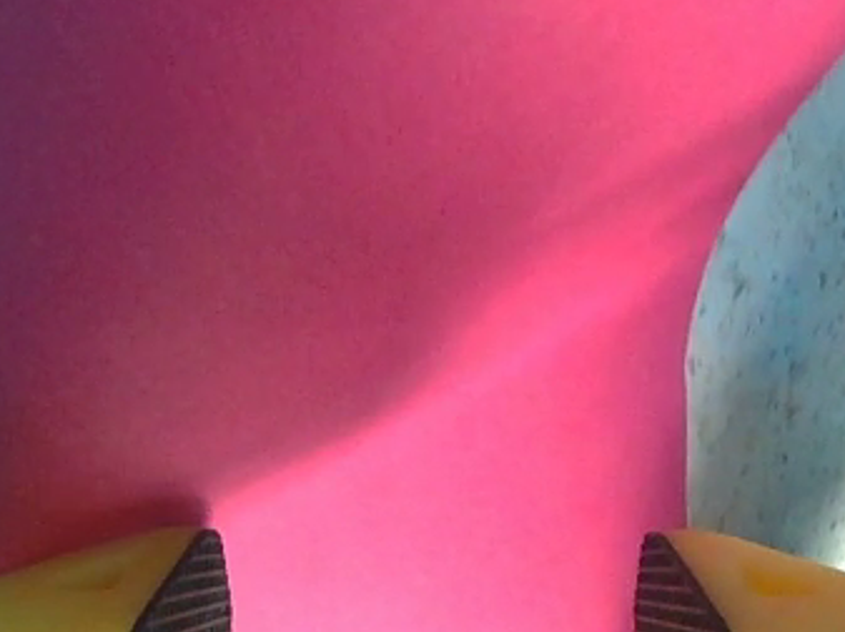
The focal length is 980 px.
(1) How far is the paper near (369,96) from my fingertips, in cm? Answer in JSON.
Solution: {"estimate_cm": 4.5}
